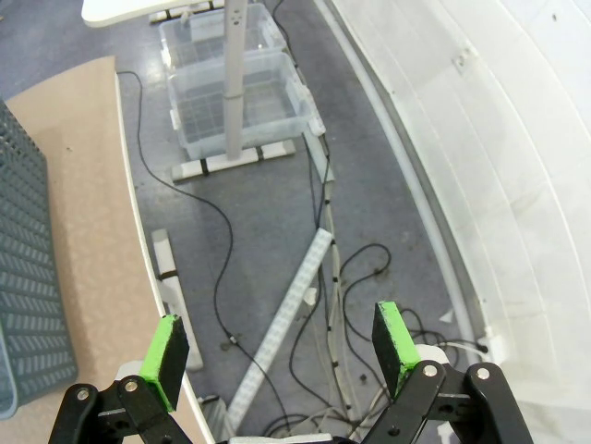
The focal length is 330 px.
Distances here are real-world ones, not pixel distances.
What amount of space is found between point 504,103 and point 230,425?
1439 millimetres

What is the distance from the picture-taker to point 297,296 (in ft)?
3.983

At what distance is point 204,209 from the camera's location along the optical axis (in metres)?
1.266

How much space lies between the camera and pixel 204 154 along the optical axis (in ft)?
4.164

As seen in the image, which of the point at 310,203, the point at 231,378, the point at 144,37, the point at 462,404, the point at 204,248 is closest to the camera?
the point at 462,404

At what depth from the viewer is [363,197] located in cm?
137.9

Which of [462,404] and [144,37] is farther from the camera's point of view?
[144,37]

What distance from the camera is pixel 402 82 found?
1344 mm

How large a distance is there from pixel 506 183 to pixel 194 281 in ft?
3.789

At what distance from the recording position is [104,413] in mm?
79

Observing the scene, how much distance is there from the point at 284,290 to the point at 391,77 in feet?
3.484

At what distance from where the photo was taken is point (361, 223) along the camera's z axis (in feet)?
4.418

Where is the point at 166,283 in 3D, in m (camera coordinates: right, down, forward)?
(-0.473, 0.193, 1.167)

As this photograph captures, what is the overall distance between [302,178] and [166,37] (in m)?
0.960

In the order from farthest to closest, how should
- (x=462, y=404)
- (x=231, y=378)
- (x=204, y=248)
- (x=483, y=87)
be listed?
(x=204, y=248) > (x=231, y=378) > (x=483, y=87) > (x=462, y=404)

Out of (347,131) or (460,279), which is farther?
(347,131)

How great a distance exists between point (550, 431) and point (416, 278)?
0.891 meters

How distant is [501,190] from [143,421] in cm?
119.8

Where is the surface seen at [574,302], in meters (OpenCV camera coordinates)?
(0.865, 0.222, 0.761)

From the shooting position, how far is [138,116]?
1329 millimetres

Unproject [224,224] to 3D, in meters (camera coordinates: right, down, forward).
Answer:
(-0.268, -0.025, 1.263)

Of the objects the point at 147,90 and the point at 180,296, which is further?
the point at 147,90

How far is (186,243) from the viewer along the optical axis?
122.2cm
